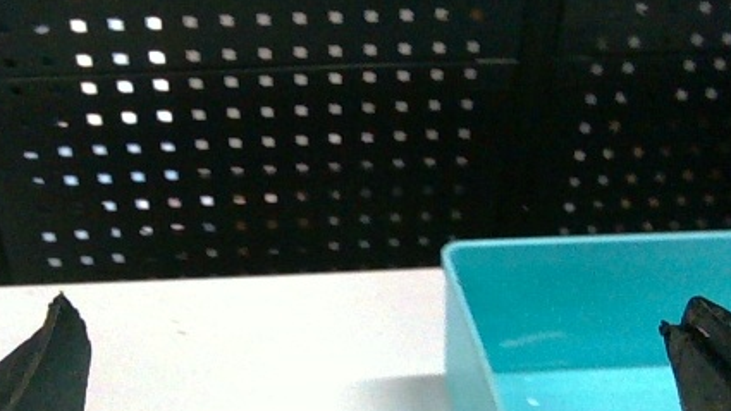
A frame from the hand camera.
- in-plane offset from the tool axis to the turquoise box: Right 12.6 cm, then down 26.4 cm.
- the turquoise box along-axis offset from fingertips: 21.9 cm.
